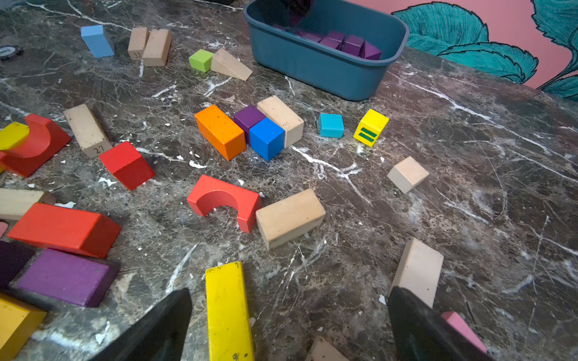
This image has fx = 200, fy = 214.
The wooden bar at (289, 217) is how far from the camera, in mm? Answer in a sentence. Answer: The estimated depth of the wooden bar at (289, 217) from the camera is 183 mm.
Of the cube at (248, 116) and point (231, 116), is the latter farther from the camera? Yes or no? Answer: yes
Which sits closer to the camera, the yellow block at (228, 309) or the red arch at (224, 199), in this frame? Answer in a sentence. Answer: Of the red arch at (224, 199) and the yellow block at (228, 309), the one nearer the lens is the yellow block.
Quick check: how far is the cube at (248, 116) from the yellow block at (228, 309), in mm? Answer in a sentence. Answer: The Euclidean distance from the cube at (248, 116) to the yellow block at (228, 309) measures 190 mm.
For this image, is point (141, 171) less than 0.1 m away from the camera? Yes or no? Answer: no
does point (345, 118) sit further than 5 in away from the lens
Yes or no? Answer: yes
